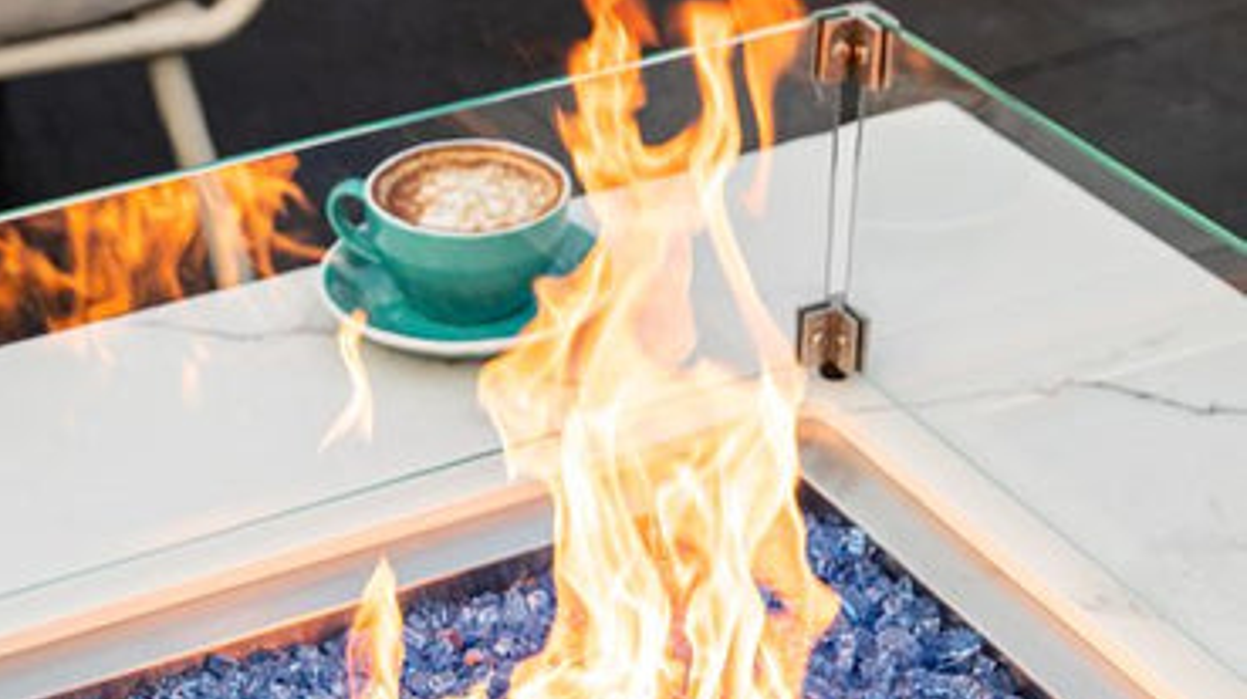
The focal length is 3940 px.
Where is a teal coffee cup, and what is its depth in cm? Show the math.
Position in the image: (457, 224)
Endpoints: (329, 217), (566, 227)
Size in pixels = sqrt((566 - 329)**2 + (227 - 217)**2) = 237 px
Real size ~ 12.1 cm
Depth = focal length * real size / size in pixels = 3940 * 12.1 / 237 = 201.2 cm
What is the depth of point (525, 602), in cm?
196.6
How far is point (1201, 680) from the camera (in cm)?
186.2
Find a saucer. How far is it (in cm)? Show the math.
Position in the image: (410, 319)
Endpoints: (332, 305), (576, 265)
Size in pixels = sqrt((576 - 332)**2 + (305 - 265)**2) = 247 px
Real size ~ 12.8 cm
Depth = focal length * real size / size in pixels = 3940 * 12.8 / 247 = 204.2 cm
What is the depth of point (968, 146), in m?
2.010
